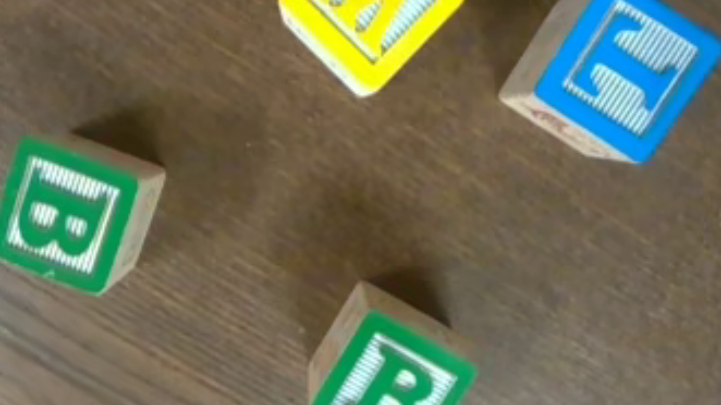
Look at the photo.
In reality, the blue block seen at [621, 79] is 30 mm wide.
As far as I can tell, the green block seen at [79, 199] is 163 mm from the camera.
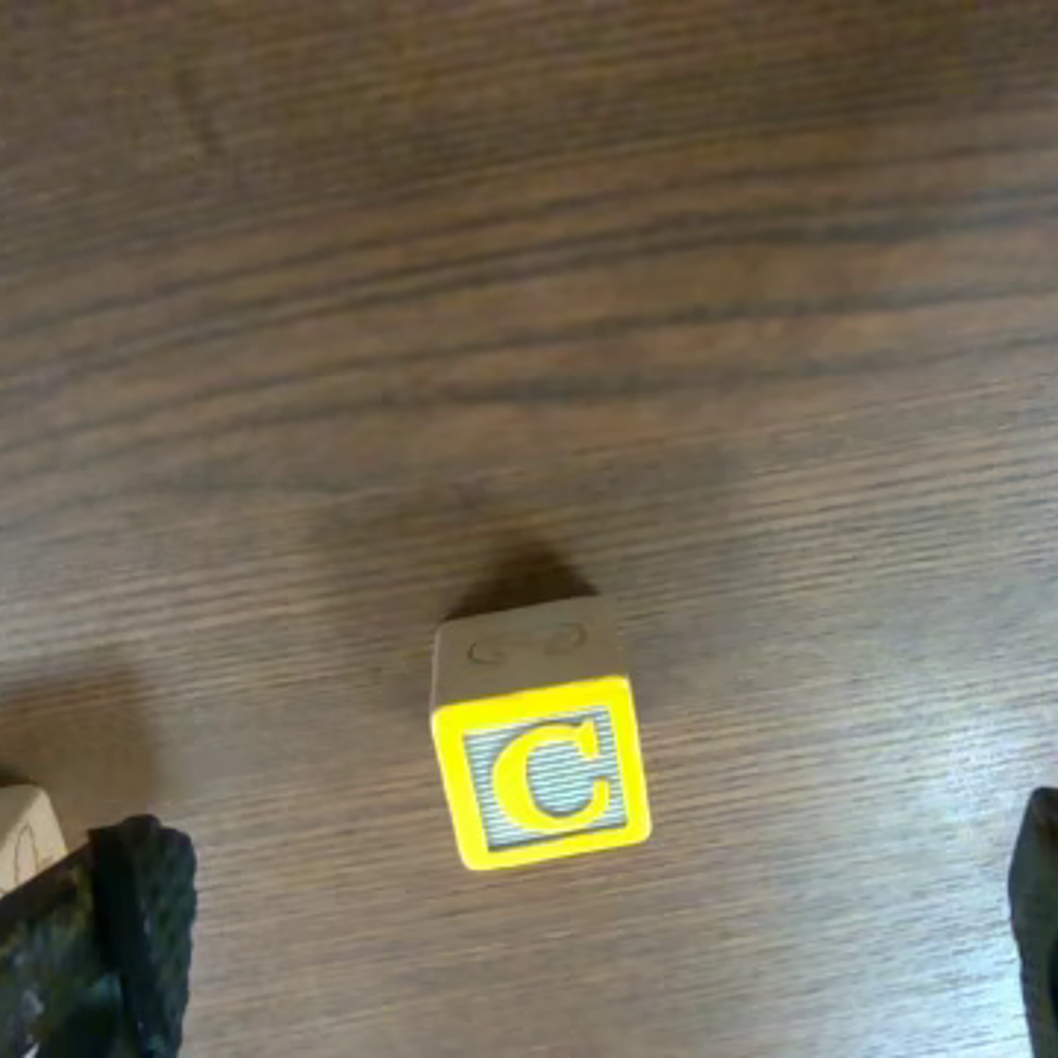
In reality, the block seen at [533, 700] is 29 mm wide.
As far as I can tell, the block seen at [533, 700] is 139 mm from the camera.
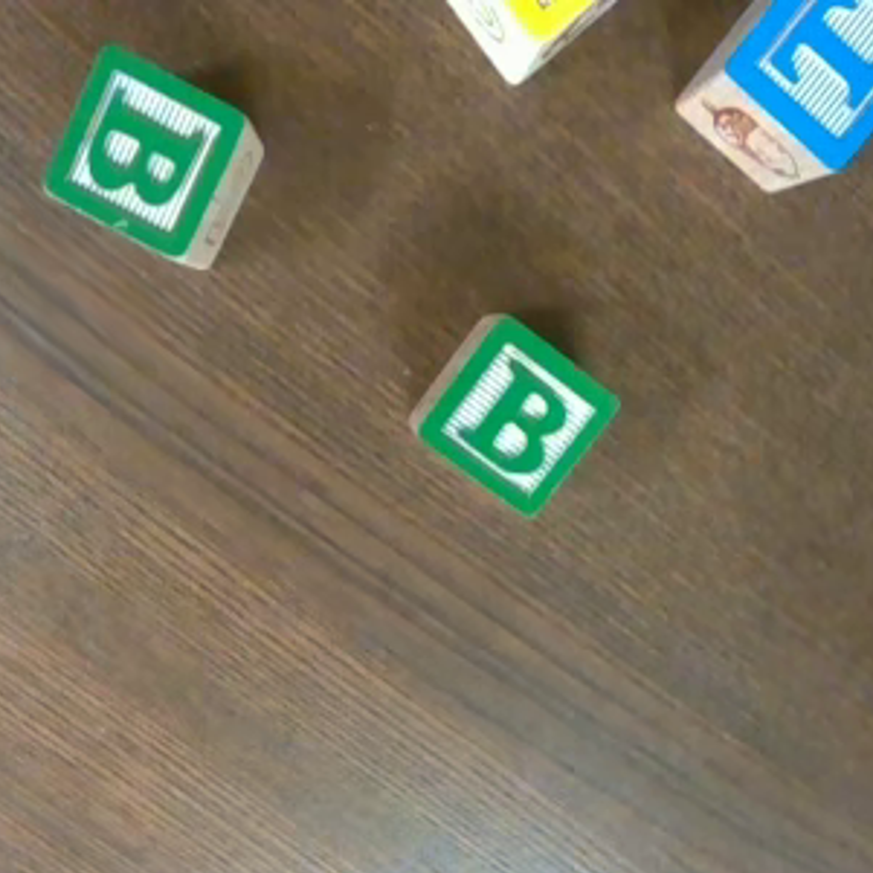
In reality, the green block seen at [514, 410] is 32 mm wide.
As far as I can tell, the green block seen at [514, 410] is 187 mm from the camera.
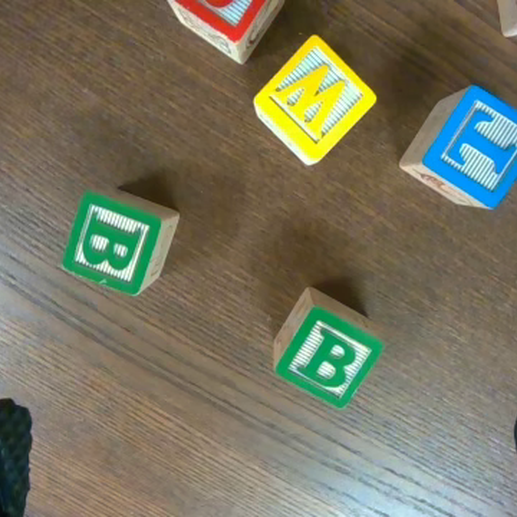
In reality, the yellow-faced wooden cube seen at [313, 99] is 31 mm wide.
As far as I can tell, the yellow-faced wooden cube seen at [313, 99] is 151 mm from the camera.
